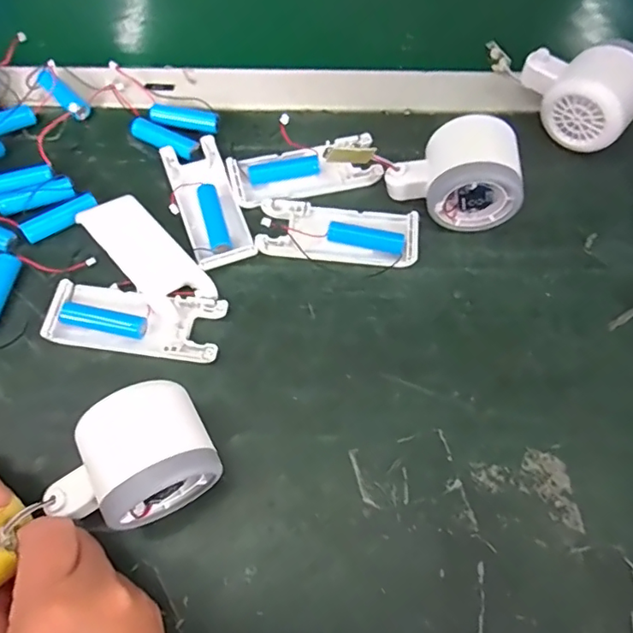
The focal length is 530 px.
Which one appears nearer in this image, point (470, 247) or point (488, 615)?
point (488, 615)

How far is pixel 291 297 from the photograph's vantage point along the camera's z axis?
1.119 feet

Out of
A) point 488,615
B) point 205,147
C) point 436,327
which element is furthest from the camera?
point 205,147

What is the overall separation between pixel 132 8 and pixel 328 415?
1.891 feet

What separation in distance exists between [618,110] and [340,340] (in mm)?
245

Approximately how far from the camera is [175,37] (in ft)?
2.22

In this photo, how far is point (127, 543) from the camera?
0.28m

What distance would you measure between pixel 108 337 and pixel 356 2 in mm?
593

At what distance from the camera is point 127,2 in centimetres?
62.4

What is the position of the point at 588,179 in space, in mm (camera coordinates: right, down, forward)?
(199, -100, 388)

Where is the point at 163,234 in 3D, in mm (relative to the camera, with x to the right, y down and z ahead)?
(-99, -53, 346)

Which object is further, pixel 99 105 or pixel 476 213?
pixel 99 105

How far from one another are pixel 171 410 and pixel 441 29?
0.68m

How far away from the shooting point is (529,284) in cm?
35.1

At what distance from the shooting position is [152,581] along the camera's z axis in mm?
272

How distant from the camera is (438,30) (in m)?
0.73

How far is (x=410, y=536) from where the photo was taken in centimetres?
28.3

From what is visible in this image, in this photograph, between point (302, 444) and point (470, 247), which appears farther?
point (470, 247)

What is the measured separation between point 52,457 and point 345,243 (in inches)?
8.52

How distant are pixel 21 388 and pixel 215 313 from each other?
0.398ft

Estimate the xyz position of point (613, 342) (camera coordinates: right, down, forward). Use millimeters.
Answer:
(186, 16, 333)

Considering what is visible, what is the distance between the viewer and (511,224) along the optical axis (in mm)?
365

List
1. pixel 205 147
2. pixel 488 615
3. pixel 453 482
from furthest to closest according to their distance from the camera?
pixel 205 147
pixel 453 482
pixel 488 615
